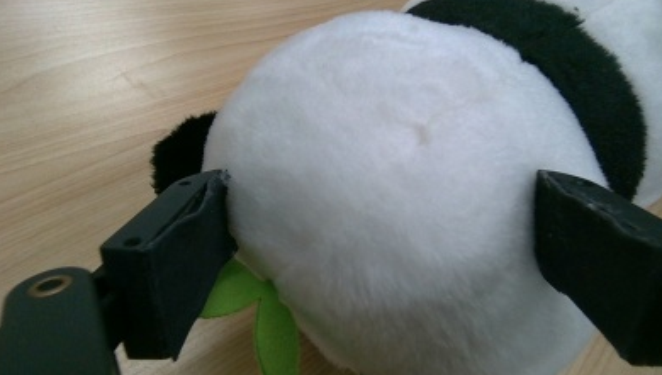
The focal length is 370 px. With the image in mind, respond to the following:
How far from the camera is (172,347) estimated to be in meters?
0.07

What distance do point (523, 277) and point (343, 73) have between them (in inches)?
2.86

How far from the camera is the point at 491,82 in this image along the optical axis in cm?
10.7

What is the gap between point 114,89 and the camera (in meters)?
0.20

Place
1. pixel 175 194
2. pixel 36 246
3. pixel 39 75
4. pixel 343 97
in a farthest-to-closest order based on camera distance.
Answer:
pixel 39 75 > pixel 36 246 > pixel 343 97 > pixel 175 194

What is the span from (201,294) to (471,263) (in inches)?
2.46

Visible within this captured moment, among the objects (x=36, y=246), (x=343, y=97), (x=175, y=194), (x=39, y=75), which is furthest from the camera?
(x=39, y=75)

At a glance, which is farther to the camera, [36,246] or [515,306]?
[36,246]

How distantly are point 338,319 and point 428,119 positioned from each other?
60 mm

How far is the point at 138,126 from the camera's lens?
0.19 metres

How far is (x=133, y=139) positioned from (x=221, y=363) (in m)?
0.12

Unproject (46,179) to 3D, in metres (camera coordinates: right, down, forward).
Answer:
(-0.125, -0.004, 0.164)

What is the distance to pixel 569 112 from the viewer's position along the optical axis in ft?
0.36

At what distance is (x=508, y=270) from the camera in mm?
86

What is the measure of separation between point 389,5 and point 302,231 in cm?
33.4

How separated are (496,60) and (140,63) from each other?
0.657ft

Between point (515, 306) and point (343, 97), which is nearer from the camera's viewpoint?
point (515, 306)

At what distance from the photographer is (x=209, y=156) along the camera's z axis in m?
0.10

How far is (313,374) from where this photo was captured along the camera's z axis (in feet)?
0.48

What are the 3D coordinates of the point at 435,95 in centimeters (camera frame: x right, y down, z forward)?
(3.0, -2.6, 10.4)

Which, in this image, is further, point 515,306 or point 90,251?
point 90,251

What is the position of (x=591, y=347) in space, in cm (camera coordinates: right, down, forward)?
(13.6, 8.3, 18.8)

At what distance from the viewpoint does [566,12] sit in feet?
0.39
